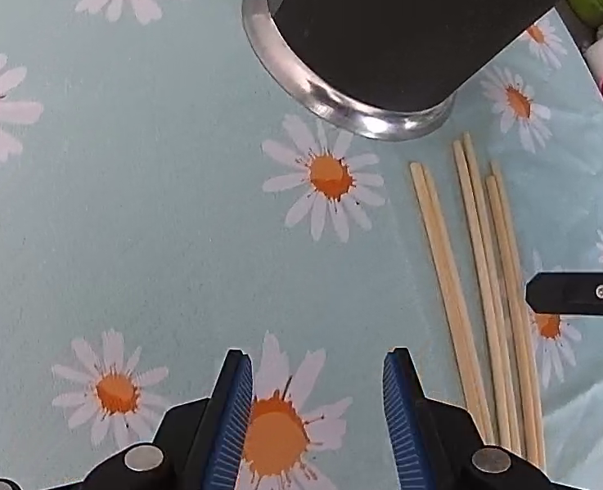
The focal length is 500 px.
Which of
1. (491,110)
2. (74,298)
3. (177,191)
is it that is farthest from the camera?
(491,110)

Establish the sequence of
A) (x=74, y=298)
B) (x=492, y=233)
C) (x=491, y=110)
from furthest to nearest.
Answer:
(x=491, y=110) → (x=492, y=233) → (x=74, y=298)

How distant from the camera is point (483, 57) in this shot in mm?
192

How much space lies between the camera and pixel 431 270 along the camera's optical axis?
0.212m

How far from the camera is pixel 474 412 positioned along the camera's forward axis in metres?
0.194

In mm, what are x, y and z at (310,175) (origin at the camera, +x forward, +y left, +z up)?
(202, -4, 28)

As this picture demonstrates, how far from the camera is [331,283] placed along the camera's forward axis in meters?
0.190

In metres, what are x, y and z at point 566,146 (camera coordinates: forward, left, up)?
(0.294, -0.173, 0.065)

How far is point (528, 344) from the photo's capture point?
22.0 centimetres

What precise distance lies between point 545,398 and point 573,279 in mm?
67

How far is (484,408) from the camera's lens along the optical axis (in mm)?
197

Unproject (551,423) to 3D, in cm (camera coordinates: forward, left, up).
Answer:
(21.5, -12.1, -8.8)

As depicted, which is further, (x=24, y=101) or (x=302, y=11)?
(x=302, y=11)

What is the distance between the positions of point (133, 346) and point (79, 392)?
0.076 ft

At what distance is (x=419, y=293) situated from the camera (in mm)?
206

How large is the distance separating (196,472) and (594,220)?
0.957 ft

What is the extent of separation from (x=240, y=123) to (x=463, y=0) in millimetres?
97

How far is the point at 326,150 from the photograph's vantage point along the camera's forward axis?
0.687 feet

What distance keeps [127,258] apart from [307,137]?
0.090 meters

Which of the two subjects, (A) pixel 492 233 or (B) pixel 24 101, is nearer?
(B) pixel 24 101

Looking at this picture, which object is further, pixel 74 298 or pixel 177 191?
pixel 177 191

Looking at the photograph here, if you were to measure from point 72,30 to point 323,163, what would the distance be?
119 millimetres

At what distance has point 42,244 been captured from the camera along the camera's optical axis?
5.93 inches
